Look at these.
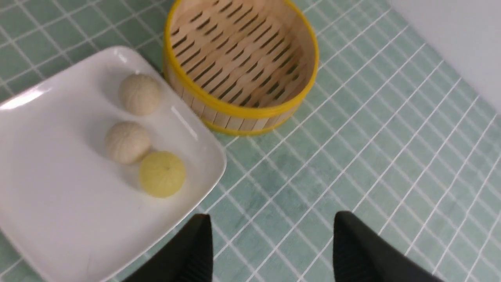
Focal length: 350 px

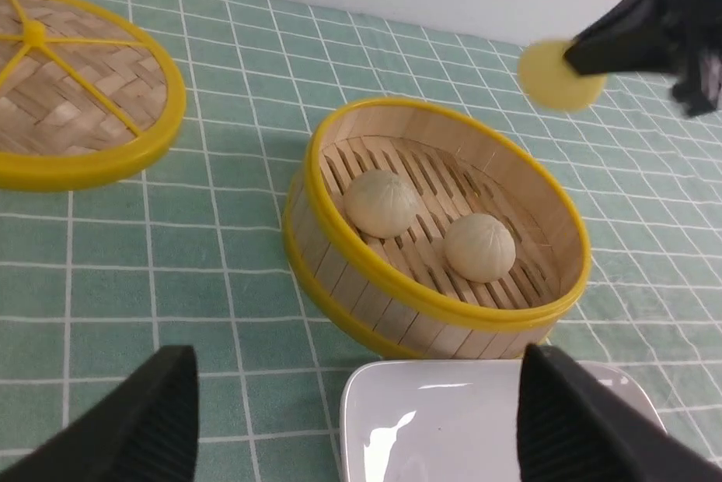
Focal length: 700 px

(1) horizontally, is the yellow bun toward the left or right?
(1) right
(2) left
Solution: (1)
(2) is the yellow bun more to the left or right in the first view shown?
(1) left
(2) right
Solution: (1)
